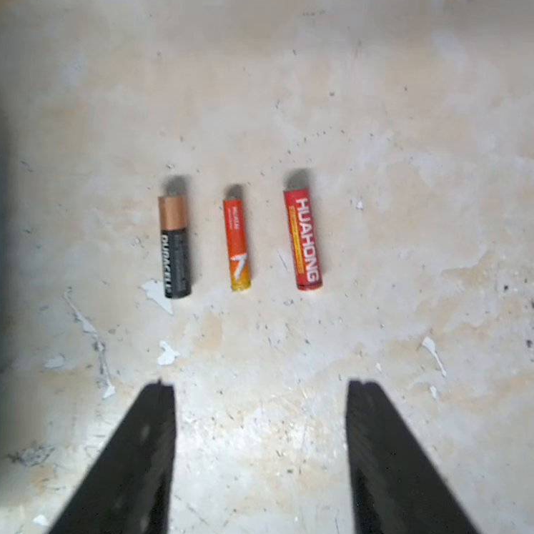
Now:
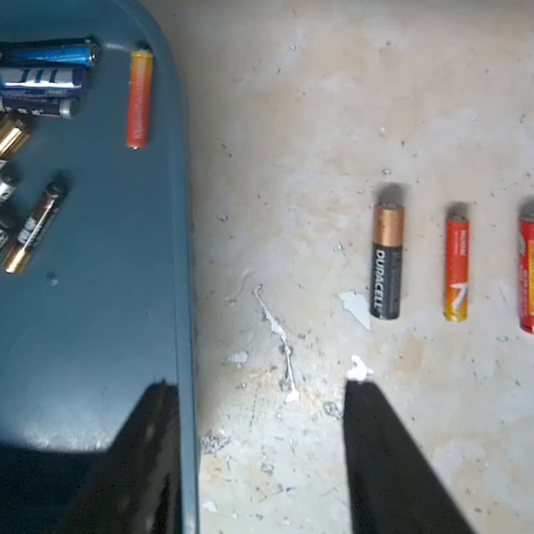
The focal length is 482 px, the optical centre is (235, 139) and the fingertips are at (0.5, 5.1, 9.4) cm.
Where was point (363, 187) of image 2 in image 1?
[152, 183]
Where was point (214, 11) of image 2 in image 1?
[4, 43]
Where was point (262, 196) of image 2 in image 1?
[63, 204]
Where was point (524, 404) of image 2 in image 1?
[315, 360]
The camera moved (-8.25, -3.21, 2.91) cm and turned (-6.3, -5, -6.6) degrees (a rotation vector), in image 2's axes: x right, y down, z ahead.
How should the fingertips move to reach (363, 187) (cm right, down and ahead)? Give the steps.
Match in image 1: (152, 183)
Lens distortion: small
Corrected for the turn = (152, 183) rotated by (6.3, 5, 6.6) degrees = (194, 122)
Parallax in x = 194 - 363 = -169 px
Pixels from centre = 194 - 235 = -41 px
Depth = (focal length * move right - pixels from centre * move ahead) / parallax = (482 * (-8.25) - (-41) * 2.91) / (-169) = (-3976.5 - (-119.31)) / (-169) = -3857.19 / (-169) = 22.8 cm
Right of the camera: about 6.0 cm
Down from the camera: about 2.1 cm
From the fingertips = (right, down, depth) - fingertips = (6.0, 2.1, 22.8) - (0.5, 5.1, 9.4) = (5.5, -3.0, 13.4) cm
Between the fingers? no
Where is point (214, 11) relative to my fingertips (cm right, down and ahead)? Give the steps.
Match in image 1: (4, 43)
Lens distortion: small
Corrected for the turn = (4, 43) rotated by (6.3, 5, 6.6) degrees = (63, -33)
Parallax in x = 63 - 214 = -151 px
Pixels from centre = 63 - 235 = -172 px
Depth = (focal length * move right - pixels from centre * move ahead) / parallax = (482 * (-8.25) - (-172) * 2.91) / (-151) = (-3976.5 - (-500.52)) / (-151) = -3475.98 / (-151) = 23.0 cm
Right of the camera: about -1.0 cm
Down from the camera: about -5.7 cm
From the fingertips = (right, down, depth) - fingertips = (-1.0, -5.7, 23.0) - (0.5, 5.1, 9.4) = (-1.5, -10.8, 13.6) cm
Between the fingers? no
